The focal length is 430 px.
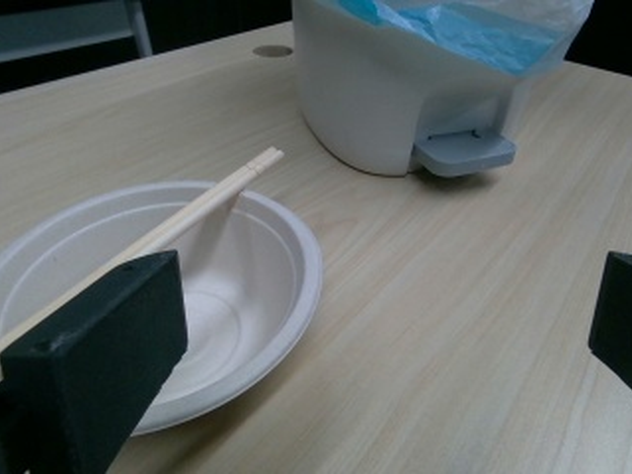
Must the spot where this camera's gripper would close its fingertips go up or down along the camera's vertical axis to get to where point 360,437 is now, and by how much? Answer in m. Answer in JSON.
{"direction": "down", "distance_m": 0.073}

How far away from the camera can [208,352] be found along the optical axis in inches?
7.98

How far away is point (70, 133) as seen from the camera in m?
0.363

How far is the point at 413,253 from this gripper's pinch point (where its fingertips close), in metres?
0.148

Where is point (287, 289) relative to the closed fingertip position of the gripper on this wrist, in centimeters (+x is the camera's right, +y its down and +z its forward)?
(-3.1, 1.6, 8.1)

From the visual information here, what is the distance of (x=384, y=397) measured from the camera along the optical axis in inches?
7.24

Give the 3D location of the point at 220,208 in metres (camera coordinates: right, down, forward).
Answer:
(-0.048, -0.015, 0.223)

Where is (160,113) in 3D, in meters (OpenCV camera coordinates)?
(-0.137, -0.110, 0.393)

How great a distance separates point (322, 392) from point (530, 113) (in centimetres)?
35.8

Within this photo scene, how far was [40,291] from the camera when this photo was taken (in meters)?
0.192

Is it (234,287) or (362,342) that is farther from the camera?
(234,287)

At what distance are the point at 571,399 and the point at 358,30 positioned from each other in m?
0.241

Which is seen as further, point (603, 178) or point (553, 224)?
point (603, 178)

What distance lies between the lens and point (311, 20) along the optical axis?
0.297 meters

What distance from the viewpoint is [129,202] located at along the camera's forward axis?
221 mm

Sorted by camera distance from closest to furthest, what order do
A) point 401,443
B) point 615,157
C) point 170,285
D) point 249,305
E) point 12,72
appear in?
1. point 170,285
2. point 401,443
3. point 249,305
4. point 615,157
5. point 12,72

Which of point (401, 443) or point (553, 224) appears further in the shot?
point (553, 224)

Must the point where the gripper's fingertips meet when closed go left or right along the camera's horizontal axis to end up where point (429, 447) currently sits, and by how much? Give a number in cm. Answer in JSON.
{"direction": "right", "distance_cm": 2.7}

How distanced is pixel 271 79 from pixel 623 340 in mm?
438

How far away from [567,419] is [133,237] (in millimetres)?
219

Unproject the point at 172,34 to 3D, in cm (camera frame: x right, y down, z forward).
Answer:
(-66.9, -95.3, 206.8)

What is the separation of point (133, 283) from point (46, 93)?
43.4cm

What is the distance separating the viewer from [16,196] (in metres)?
0.297

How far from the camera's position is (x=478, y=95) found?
29.7 centimetres

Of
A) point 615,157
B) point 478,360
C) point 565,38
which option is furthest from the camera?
point 615,157

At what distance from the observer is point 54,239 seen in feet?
0.661

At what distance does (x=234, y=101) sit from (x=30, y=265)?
0.268 m
